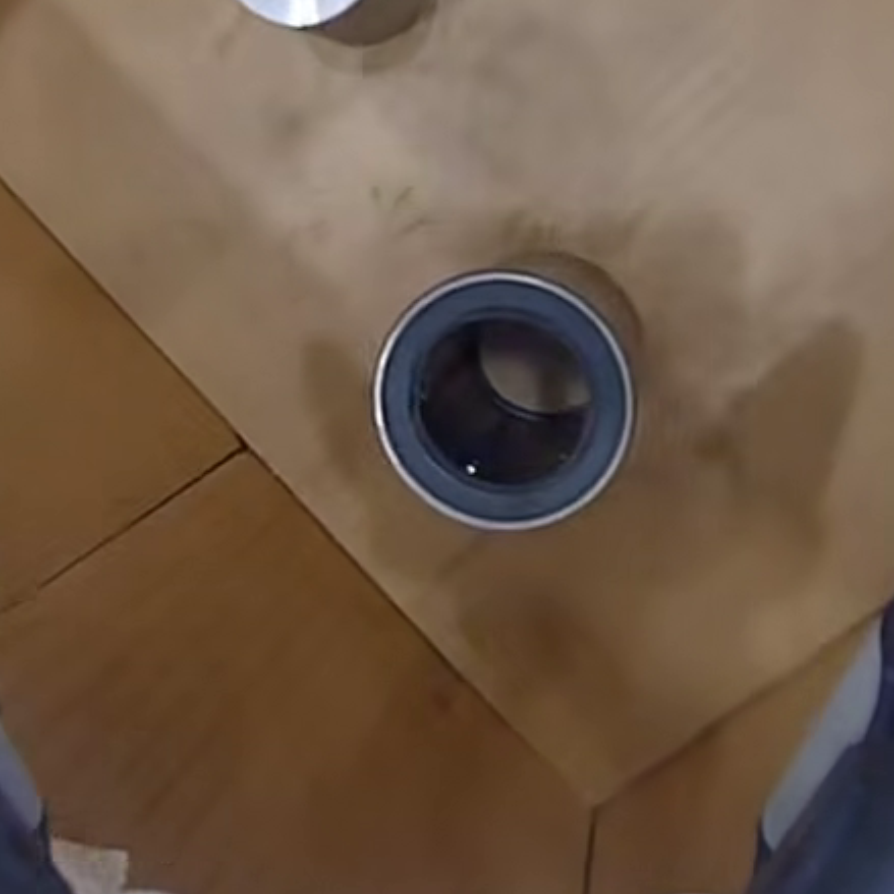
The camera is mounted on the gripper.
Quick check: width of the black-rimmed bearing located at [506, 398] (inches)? 2.0 inches
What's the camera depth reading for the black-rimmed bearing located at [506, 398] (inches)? 9.1 inches
